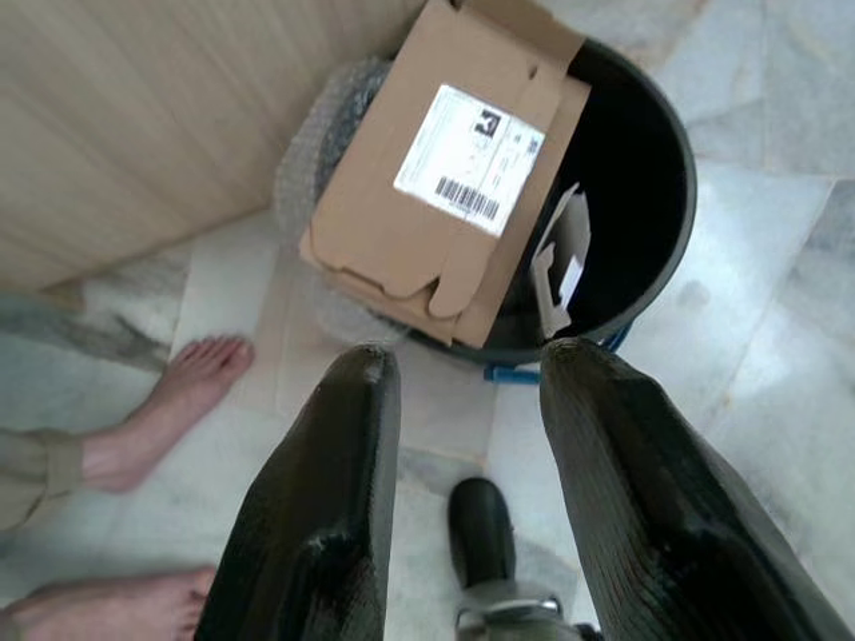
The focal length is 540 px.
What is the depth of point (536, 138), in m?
0.44
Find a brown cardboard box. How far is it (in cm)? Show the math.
Pixel: (476, 100)
Opposite edges: (365, 118), (544, 198)
Size in the image = √((544 − 365)² + (198 − 118)²) = 196 px
True size ≈ 15.7 cm
Distance from the camera = focal length × true size ÷ size in the image = 540 × 15.7 ÷ 196 = 43.3 cm
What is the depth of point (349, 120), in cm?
46.4
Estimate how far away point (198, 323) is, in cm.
73.1
